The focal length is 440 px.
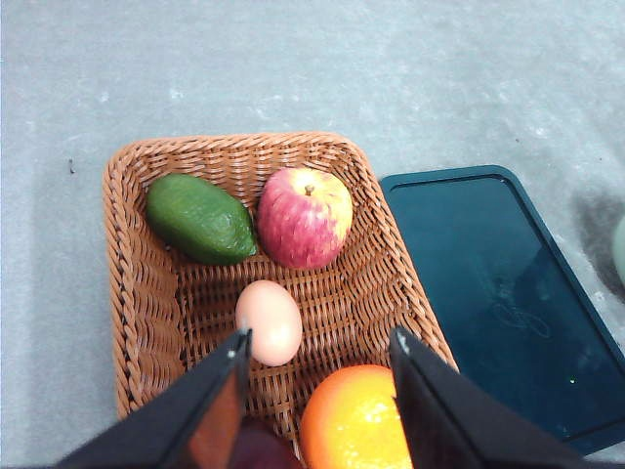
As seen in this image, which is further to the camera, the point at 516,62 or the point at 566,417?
the point at 516,62

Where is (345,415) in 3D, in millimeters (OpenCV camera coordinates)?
(11, 102, 249)

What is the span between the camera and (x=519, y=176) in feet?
1.599

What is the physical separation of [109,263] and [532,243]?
0.371 metres

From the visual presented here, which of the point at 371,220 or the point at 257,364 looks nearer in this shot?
the point at 257,364

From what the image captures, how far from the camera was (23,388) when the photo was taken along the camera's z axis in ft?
0.927

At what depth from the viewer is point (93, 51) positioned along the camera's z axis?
45.2 cm

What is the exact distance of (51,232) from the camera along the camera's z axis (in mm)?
341

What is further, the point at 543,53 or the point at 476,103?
the point at 543,53

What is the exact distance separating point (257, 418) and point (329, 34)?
1.494ft

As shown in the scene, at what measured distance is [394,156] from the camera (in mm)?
463

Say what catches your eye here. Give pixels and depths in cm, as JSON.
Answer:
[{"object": "orange", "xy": [356, 420], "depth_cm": 24.7}, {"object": "apple", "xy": [306, 216], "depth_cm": 30.1}, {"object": "basket", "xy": [132, 293], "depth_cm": 26.5}, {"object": "green fruit", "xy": [200, 220], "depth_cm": 30.3}, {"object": "egg", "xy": [270, 321], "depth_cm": 28.7}]

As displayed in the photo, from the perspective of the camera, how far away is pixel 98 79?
1.419ft

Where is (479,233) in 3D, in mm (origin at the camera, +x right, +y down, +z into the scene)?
(149, -1, 428)

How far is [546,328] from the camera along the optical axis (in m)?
0.386

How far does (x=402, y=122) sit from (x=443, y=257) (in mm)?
174

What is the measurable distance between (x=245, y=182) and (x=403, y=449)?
9.11 inches

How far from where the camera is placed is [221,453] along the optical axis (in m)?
0.098
